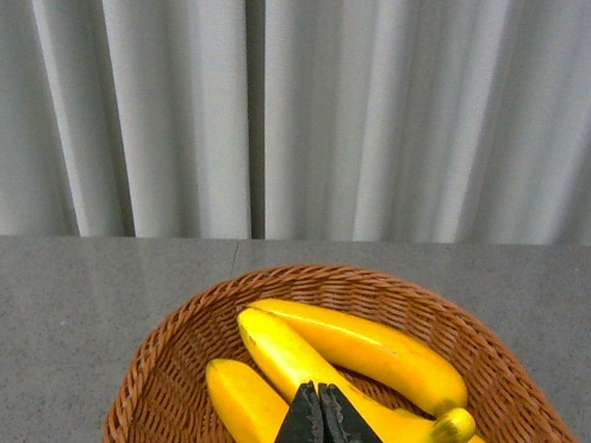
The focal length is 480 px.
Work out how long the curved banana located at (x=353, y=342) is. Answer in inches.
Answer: About 6 inches.
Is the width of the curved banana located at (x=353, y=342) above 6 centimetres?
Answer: No.
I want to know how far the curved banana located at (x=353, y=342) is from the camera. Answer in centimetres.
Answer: About 36 centimetres.
